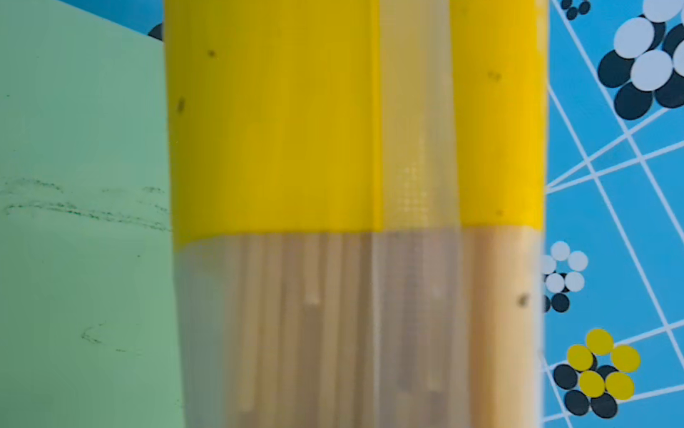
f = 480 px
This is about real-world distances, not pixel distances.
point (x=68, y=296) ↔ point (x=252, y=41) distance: 14 centimeters
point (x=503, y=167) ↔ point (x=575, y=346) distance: 55 centimeters
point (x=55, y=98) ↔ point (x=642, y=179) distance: 51 centimeters
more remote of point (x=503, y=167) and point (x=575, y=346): point (x=575, y=346)
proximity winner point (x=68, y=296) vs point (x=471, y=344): point (x=471, y=344)
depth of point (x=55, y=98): 20 centimeters
